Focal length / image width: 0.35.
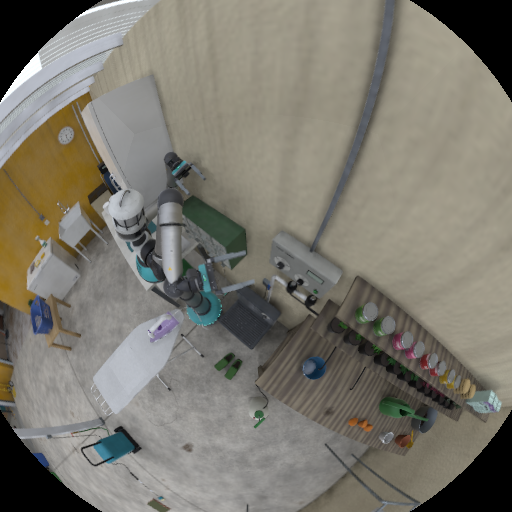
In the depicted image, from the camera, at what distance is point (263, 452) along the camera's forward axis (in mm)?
1150

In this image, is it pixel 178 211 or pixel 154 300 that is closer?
pixel 178 211

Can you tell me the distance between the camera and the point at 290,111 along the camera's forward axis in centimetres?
33.4

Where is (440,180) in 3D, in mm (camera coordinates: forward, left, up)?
(201, -372, 152)

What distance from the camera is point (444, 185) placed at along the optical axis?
199 millimetres

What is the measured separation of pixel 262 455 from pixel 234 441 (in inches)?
14.97

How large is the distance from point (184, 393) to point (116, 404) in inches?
36.17

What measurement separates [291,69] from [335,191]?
0.328 m

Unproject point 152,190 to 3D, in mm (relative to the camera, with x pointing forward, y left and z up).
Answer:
(886, 606, 383)

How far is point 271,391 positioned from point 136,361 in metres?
0.977

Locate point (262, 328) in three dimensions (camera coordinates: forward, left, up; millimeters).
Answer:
(1549, -59, -660)

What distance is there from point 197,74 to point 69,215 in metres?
3.375

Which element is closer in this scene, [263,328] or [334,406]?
[334,406]

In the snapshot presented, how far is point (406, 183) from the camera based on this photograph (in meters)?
0.271

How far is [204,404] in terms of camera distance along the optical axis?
146.7 centimetres

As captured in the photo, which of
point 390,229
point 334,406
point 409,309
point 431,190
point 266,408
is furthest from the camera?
point 266,408

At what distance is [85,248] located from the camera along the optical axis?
2407 millimetres

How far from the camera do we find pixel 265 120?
0.397 meters

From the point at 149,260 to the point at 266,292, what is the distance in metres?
1.025

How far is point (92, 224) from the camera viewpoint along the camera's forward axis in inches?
96.52

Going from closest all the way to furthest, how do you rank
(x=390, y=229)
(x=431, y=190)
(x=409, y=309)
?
(x=431, y=190) → (x=390, y=229) → (x=409, y=309)

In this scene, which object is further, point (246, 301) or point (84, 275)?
point (84, 275)

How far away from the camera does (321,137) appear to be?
342 mm
